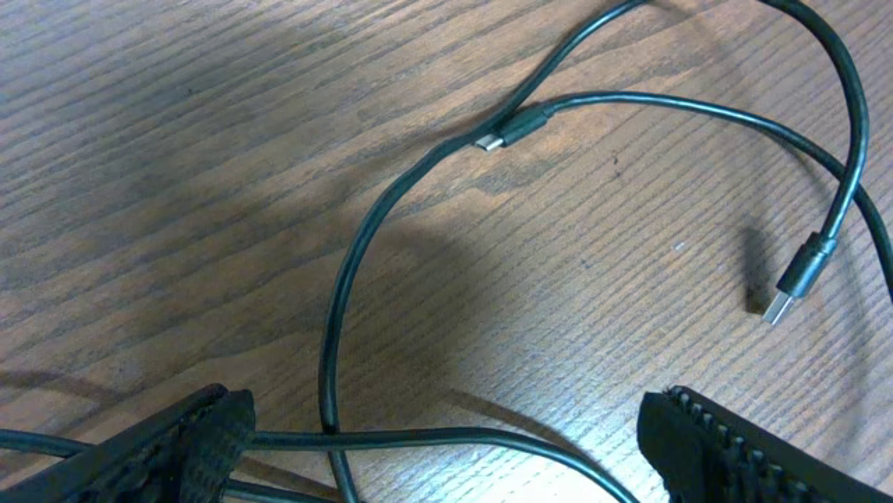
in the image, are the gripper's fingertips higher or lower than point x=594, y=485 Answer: Higher.
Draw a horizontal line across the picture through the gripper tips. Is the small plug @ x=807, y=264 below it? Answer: No.
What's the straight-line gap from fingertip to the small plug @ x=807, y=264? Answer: About 0.144 metres.
